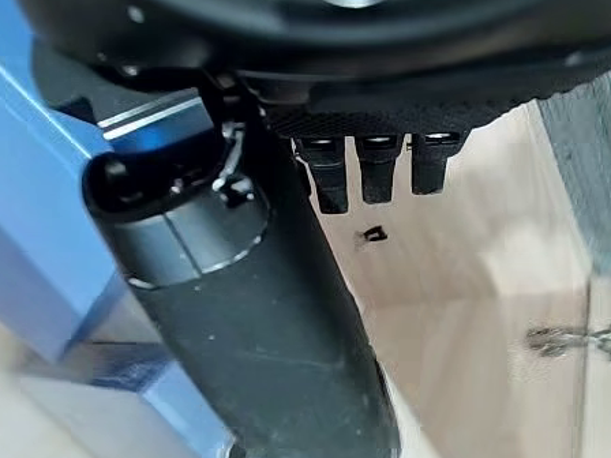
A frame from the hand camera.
Is the separation between the point at (x=115, y=446) and the camera under 70 cm? Yes or no? Yes.
Please determine whether the point at (x=325, y=393) is closer to the camera than the point at (x=494, y=274). Yes or no? Yes.
the depth at the point at (x=284, y=307)? Somewhere near 6.5 cm.
Is the point at (x=419, y=236) or the point at (x=366, y=442) the nearer one? The point at (x=366, y=442) sits closer.
